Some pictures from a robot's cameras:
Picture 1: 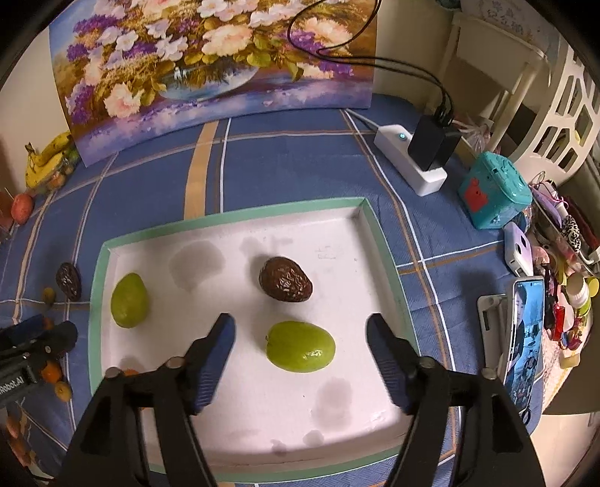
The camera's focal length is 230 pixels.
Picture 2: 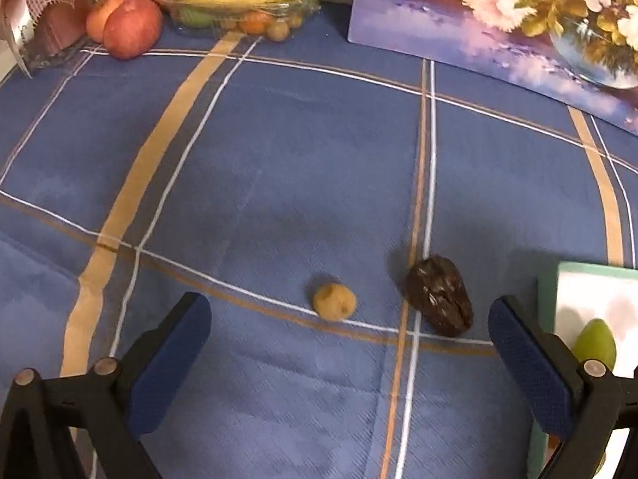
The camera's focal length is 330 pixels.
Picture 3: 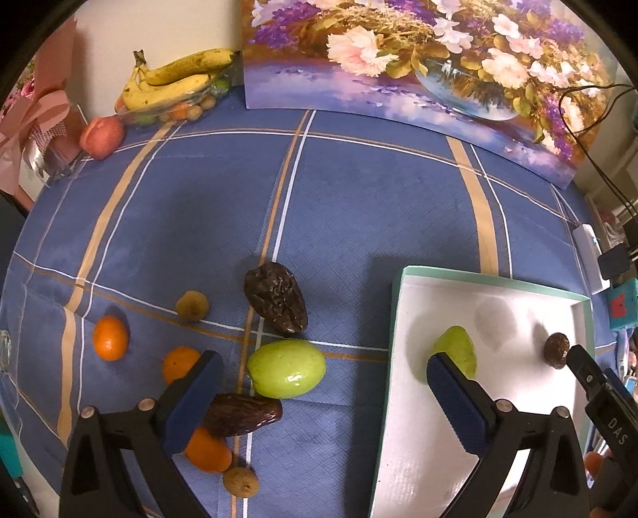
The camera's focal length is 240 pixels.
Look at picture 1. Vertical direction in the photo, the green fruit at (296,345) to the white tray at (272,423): down.
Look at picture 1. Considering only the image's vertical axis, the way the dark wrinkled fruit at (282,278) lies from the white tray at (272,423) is up.
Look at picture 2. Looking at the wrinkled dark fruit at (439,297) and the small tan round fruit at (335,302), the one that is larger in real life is the wrinkled dark fruit.
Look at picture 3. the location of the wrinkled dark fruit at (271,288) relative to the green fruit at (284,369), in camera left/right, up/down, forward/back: 11mm left, 49mm up and 22mm forward
